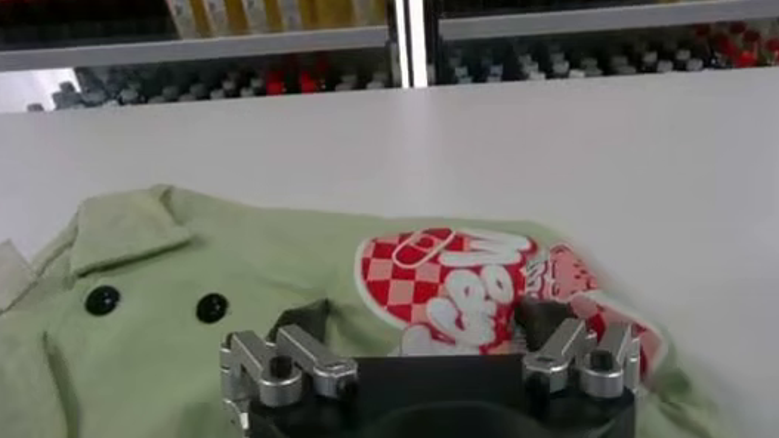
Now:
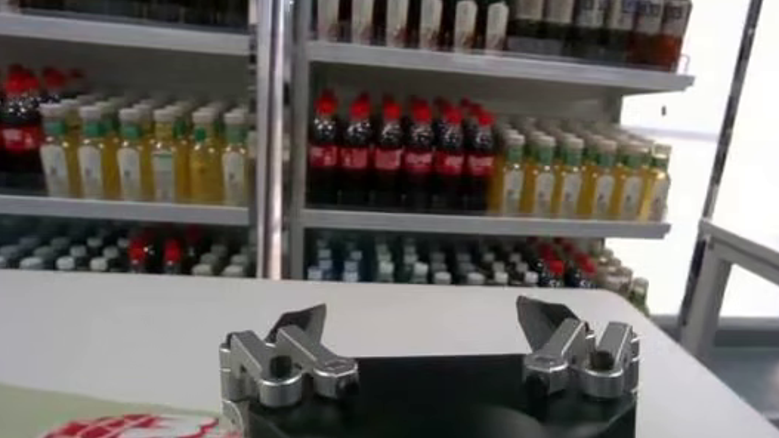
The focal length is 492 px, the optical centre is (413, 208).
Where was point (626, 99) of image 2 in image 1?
out of view
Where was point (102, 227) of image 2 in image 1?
[231, 68]
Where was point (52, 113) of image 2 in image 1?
out of view
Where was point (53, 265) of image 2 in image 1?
hidden
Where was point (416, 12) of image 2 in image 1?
out of view
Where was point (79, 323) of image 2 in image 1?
[296, 147]
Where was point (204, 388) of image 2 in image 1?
[472, 203]
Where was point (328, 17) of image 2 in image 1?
out of view
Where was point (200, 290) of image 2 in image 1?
[403, 104]
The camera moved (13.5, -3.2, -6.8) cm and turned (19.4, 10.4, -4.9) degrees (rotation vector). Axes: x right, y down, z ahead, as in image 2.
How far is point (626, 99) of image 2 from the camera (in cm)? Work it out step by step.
In image 1: out of view, so can't triangulate
Depth by eye ≈ 147.1 cm
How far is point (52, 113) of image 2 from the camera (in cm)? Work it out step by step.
In image 1: out of view, so can't triangulate
Depth by eye ≈ 99.7 cm
